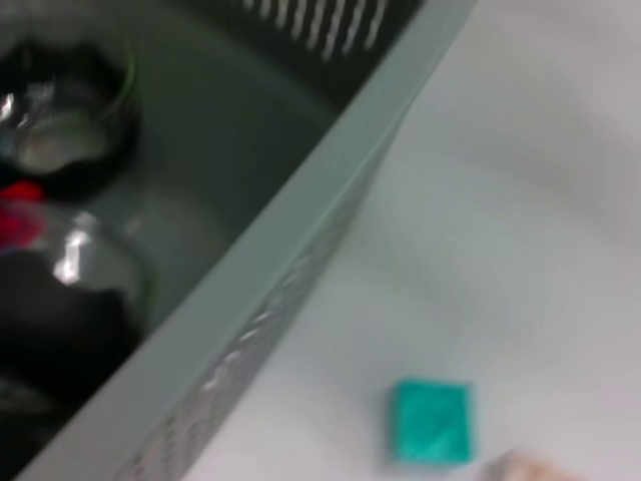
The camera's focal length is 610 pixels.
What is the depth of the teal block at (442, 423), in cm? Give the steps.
Real size: about 3.5 cm
Endpoints: (388, 421), (473, 425)
Size in pixels = sqrt((473 - 388)^2 + (425 - 421)^2) = 85 px
Depth = focal length * real size / size in pixels = 610 * 3.5 / 85 = 25.1 cm
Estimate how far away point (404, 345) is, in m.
0.277
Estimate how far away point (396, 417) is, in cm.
26.0
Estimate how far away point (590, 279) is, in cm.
31.3
